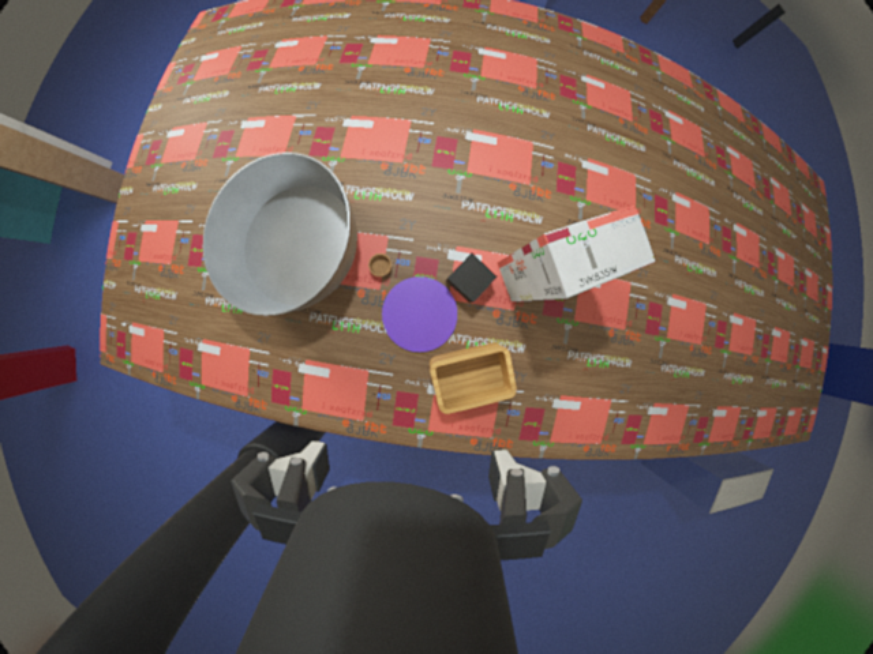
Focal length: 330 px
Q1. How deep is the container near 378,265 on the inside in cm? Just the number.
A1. 1.3

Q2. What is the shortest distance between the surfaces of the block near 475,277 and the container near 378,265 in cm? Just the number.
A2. 7.3

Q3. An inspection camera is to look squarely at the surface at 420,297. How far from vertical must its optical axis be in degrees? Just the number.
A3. 0

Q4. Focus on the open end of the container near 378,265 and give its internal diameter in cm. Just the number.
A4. 2.6

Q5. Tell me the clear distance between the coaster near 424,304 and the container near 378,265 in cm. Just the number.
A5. 1.9

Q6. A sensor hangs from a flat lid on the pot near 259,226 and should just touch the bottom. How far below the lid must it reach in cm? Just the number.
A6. 9.2

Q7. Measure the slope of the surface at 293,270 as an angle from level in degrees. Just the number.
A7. 0

